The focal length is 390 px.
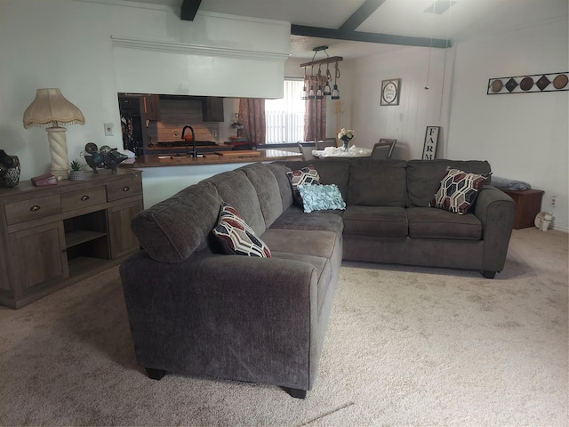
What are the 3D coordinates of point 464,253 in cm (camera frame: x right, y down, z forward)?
(151, 33, 326)

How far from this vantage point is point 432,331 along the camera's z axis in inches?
96.4

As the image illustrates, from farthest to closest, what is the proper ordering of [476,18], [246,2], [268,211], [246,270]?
[476,18] → [246,2] → [268,211] → [246,270]

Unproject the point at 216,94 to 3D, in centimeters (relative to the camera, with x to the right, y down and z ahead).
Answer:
(-79, -139, 453)

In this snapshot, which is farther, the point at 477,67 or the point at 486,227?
the point at 477,67

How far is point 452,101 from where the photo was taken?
603cm

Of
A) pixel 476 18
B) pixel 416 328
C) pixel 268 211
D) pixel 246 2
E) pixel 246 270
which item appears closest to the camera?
pixel 246 270

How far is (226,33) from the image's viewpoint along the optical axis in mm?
4434

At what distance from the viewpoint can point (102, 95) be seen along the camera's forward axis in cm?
377

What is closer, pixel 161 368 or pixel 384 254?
pixel 161 368

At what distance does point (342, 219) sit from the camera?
3.43 metres

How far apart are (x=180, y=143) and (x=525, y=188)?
16.0 ft

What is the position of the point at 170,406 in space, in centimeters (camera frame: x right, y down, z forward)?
(-54, 91, 183)

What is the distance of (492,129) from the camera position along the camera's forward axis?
5.33 meters

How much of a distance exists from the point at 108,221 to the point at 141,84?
5.18 ft

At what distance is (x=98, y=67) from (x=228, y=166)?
5.27ft

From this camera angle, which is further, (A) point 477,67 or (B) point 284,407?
(A) point 477,67

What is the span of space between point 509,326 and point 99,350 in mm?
2564

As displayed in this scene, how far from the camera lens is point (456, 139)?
6.00 m

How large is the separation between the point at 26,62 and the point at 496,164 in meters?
5.52

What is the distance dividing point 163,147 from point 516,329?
16.7 feet

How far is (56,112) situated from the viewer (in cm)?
298

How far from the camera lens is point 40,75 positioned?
11.0ft
